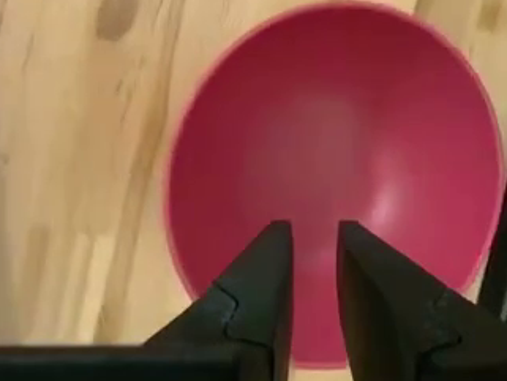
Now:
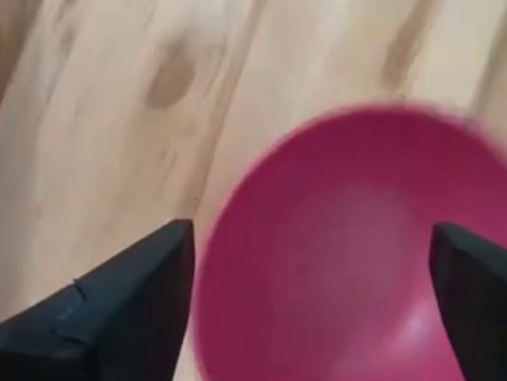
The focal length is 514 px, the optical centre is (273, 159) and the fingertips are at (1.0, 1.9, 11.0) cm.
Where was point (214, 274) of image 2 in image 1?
[182, 187]
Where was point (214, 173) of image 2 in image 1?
[172, 97]
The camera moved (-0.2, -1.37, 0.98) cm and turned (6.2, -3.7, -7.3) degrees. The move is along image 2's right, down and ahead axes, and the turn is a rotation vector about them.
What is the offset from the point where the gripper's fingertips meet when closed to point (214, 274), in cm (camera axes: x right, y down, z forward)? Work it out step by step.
In image 1: (182, 187)
Lens distortion: small
With the camera's turn undone = (182, 187) rotated by (-6.2, 3.7, 7.3) degrees = (209, 233)
Disparity in y = 233 - 274 = -41 px
Pixels from centre = 233 - 159 = 74 px
Depth = (focal length × move down - pixels from centre × move ahead) / disparity = (514 × (-1.37) - 74 × 0.98) / (-41) = (-704.18 - 72.52) / (-41) = -776.7 / (-41) = 18.9 cm
Right of the camera = (x - centre x) × depth / focal length = (214 - 273) × 18.9 / 514 = -2.2 cm
Down from the camera = (y - centre y) × depth / focal length = (274 - 159) × 18.9 / 514 = 4.2 cm
Offset = (right, down, depth) - fingertips = (-2.2, 4.2, 18.9) - (1.0, 1.9, 11.0) = (-3.2, 2.3, 7.9) cm
Between the fingers? no
